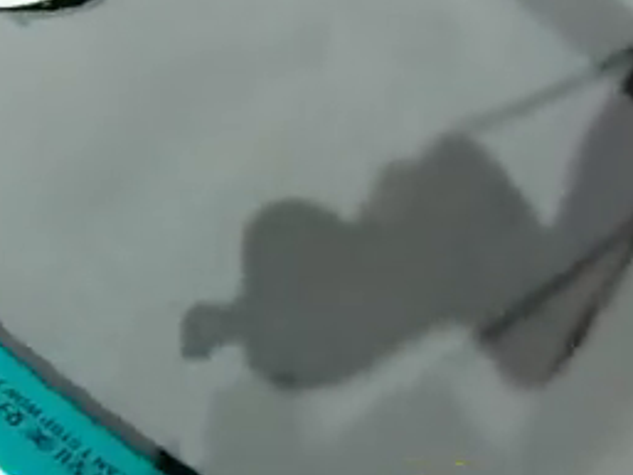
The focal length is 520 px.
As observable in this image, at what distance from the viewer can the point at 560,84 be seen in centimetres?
40.2

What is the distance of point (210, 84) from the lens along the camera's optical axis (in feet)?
1.20

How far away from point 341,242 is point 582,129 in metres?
0.24

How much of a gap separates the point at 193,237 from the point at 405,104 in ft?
0.60

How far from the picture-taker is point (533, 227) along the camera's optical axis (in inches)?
15.18

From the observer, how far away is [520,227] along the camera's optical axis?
384 mm

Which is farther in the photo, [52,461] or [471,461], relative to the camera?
[471,461]

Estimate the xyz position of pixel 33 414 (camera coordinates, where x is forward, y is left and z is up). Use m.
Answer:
(0.271, 0.172, -0.106)

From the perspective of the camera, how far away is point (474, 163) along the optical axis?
0.38 metres

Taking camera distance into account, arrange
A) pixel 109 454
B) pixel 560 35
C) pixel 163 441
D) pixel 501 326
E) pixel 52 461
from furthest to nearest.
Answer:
pixel 560 35 > pixel 501 326 > pixel 163 441 > pixel 109 454 > pixel 52 461

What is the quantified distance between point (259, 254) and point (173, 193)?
0.244 ft

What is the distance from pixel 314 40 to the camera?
37.9 centimetres

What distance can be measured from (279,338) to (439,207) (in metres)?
0.15

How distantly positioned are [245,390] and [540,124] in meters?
0.31

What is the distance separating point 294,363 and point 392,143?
0.17 m

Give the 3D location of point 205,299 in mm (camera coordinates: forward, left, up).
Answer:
(350, 76, -42)

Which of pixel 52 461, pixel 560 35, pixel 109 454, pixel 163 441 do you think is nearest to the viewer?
pixel 52 461

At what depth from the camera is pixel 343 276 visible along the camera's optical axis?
1.193 feet

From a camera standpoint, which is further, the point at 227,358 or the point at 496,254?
the point at 496,254

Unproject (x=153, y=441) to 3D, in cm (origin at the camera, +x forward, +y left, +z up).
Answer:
(33.5, 11.3, -14.3)

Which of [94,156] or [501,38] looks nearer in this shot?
[94,156]

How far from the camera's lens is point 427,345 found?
366 mm

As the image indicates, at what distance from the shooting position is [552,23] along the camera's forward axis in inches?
16.09
